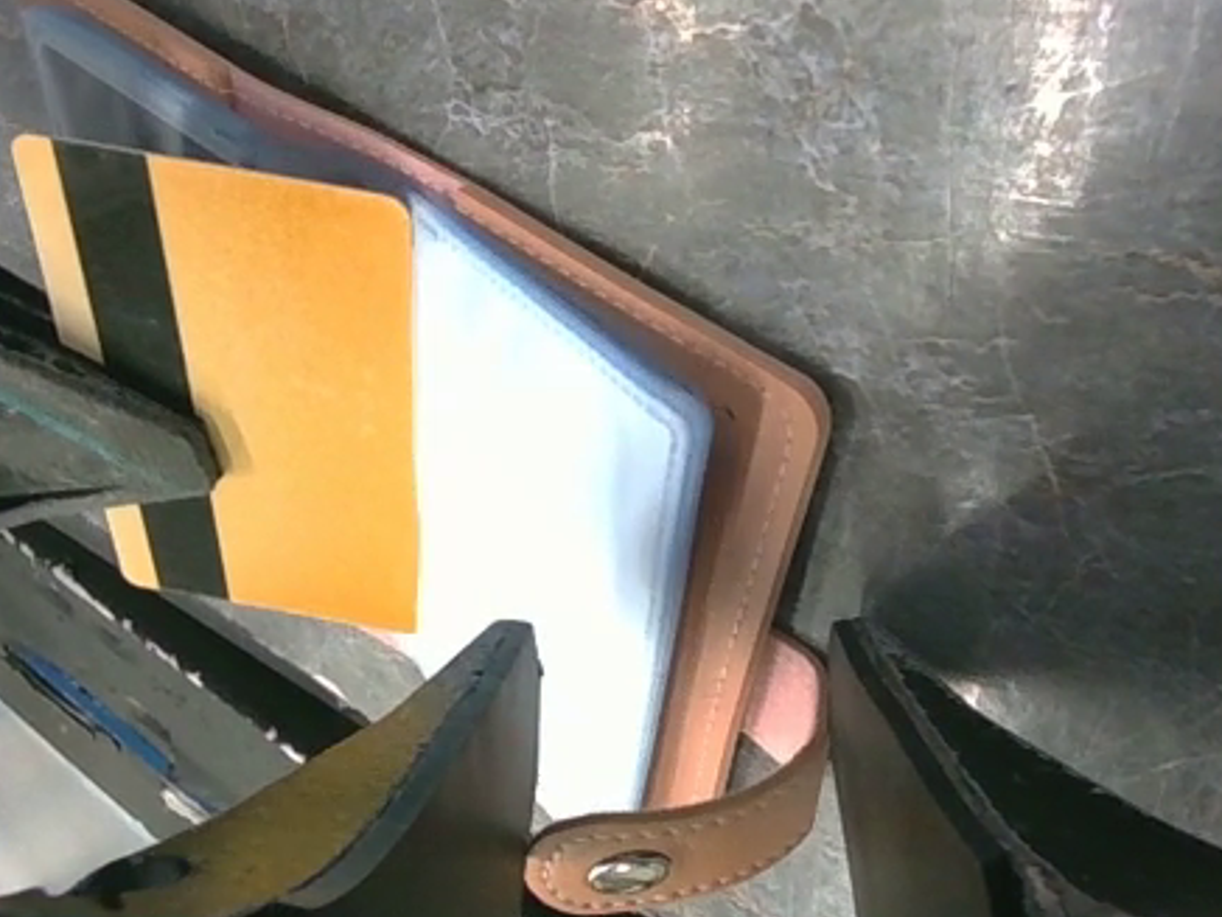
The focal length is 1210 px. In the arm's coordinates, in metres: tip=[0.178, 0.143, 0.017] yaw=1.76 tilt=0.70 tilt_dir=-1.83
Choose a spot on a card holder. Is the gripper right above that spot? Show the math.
Card holder: at (618, 862)
Where the gripper would land: (729, 607)
Error right in the picture ≈ 0.008 m (as if seen from straight overhead; perspective puts the point's pixel left of the landing spot)
Error up in the picture ≈ -0.014 m
Picture right, in the arm's axes = (cos(yaw), sin(yaw)) = (cos(1.76), sin(1.76)) = (-0.188, 0.982)
Picture up, in the arm's axes = (-sin(yaw), cos(yaw)) = (-0.982, -0.188)
Move = error right × picture right + error up × picture up = 0.008 × (-0.188, 0.982) + (-0.014) × (-0.982, -0.188) = (0.012, 0.010) m
New position = tip + move = (0.178, 0.143) + (0.012, 0.010) = (0.190, 0.153) m
Distance to move = √(0.012² + 0.010²) = 0.016 m
Lined up (within 0.02 m)? 0.016 < 0.02, so yes
